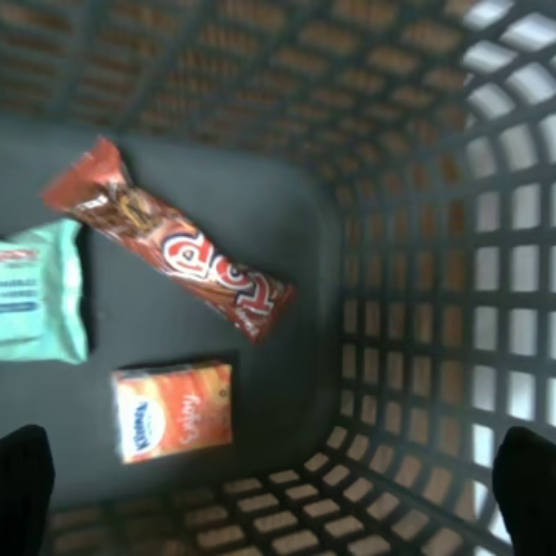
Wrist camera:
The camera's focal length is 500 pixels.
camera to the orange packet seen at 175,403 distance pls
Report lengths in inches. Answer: The orange packet seen at 175,403 sits about 12.2 in away.
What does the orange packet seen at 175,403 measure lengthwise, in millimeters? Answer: It's 72 mm long.
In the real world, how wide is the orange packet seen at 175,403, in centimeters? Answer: Best guess: 4.9 cm.
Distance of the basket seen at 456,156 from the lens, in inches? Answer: About 11.4 in from the camera.
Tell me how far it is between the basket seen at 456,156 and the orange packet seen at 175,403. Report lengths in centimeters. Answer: Just about 22.4 cm.
